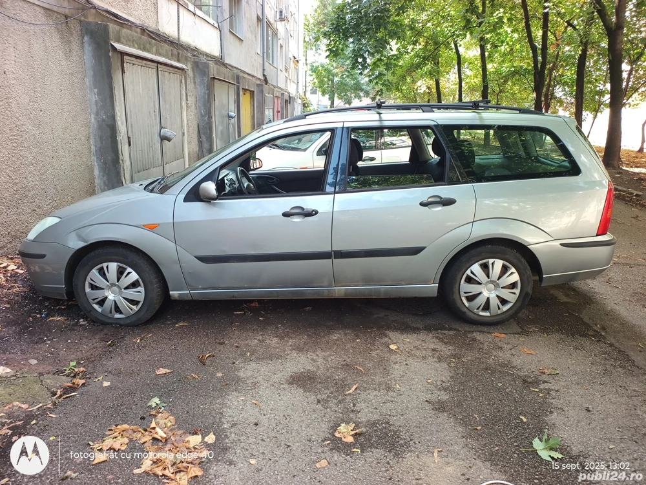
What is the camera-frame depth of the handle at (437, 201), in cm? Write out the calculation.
Edge pixels: (419, 202), (456, 201)
Physical size parallel to the image plane ≈ 23.9 cm
Size in pixels = sqrt((456 - 419)^2 + (202 - 201)^2) = 37 px
Focal length ≈ 450 px
Depth = focal length * physical size / size in pixels = 450 * 23.9 / 37 = 290.7 cm
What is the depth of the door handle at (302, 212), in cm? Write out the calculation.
Edge pixels: (281, 213), (318, 212)
Physical size parallel to the image plane ≈ 24.1 cm
Size in pixels = sqrt((318 - 281)^2 + (213 - 212)^2) = 37 px
Depth = focal length * physical size / size in pixels = 450 * 24.1 / 37 = 293.1 cm
